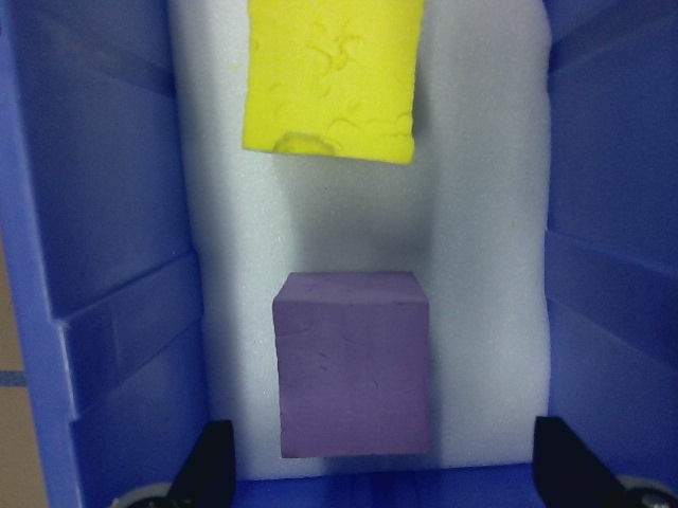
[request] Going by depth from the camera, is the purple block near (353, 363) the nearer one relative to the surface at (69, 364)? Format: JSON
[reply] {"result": false}
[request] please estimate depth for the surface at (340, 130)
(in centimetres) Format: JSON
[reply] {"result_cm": 17.0}
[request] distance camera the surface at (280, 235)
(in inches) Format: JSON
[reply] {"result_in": 9.2}
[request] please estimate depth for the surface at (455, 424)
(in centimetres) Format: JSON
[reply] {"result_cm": 24.6}
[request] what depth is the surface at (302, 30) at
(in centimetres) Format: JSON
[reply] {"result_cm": 16.4}
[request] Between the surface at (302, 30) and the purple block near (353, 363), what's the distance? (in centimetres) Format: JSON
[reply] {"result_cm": 11.8}
